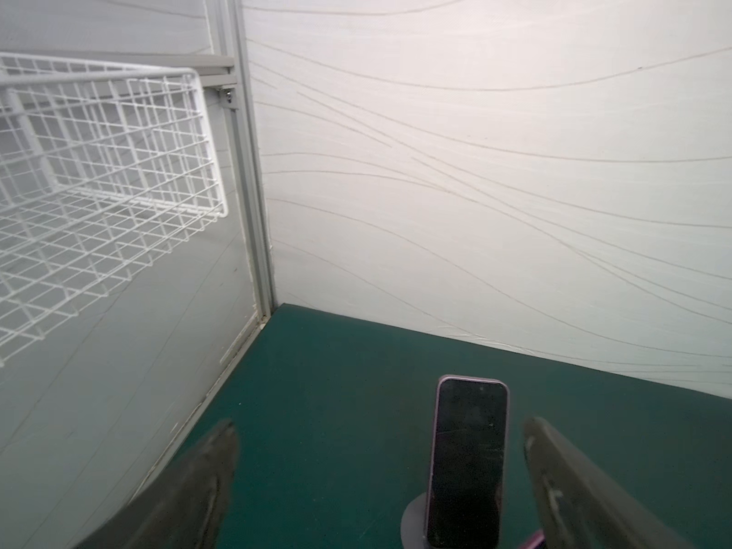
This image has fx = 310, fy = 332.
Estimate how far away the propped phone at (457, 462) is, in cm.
30.1
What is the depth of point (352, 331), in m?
0.591
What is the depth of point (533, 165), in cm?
41.7
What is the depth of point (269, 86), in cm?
44.2
